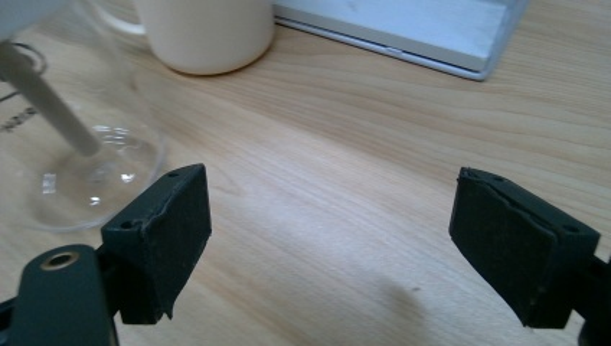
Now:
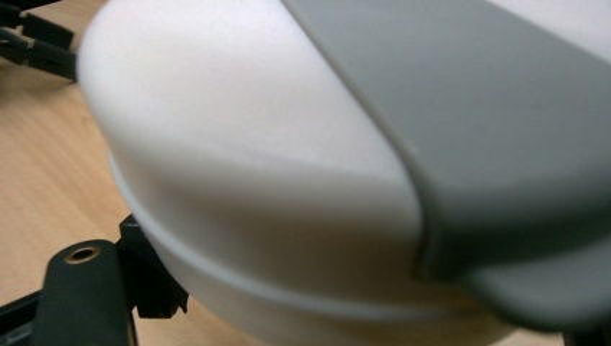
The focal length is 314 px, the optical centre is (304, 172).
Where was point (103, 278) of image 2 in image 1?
on the gripper
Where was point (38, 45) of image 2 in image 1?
out of view
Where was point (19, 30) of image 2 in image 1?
out of view
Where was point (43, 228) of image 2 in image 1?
out of view
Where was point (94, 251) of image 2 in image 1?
on the gripper
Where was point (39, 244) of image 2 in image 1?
out of view
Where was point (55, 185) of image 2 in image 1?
out of view
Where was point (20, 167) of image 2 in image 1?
out of view
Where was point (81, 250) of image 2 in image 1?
on the gripper
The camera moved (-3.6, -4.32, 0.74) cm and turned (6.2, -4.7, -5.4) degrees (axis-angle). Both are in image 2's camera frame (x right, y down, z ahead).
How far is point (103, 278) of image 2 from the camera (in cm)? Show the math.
Match in image 1: it moves with the camera, so can't triangulate
Depth ~ 6.4 cm
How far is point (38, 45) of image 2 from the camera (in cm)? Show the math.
Match in image 1: out of view, so can't triangulate
Depth ~ 26.1 cm
